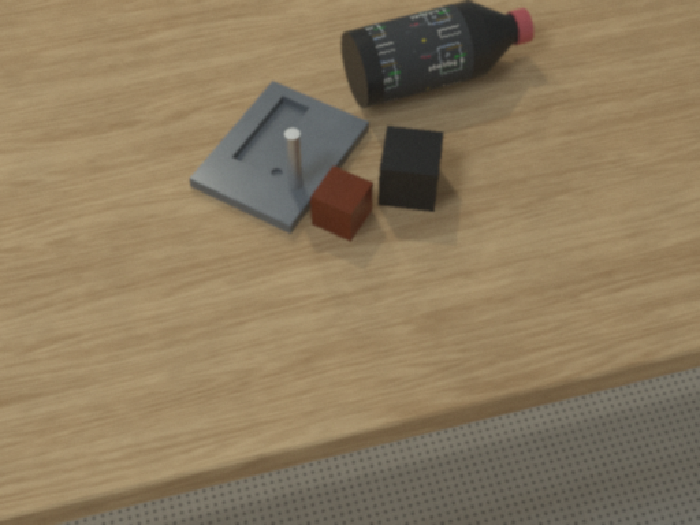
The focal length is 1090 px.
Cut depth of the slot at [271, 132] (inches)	0.3
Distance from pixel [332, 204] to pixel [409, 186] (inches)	2.5
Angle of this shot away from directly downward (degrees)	35
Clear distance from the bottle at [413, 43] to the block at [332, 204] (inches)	3.1
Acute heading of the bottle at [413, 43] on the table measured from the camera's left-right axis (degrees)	20
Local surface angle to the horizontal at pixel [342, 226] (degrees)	90
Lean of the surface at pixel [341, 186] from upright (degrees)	90
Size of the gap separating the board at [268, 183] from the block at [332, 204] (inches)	0.3
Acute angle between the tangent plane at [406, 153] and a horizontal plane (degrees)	0
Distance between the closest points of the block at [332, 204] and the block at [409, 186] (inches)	0.3
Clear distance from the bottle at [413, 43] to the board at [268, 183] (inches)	0.4
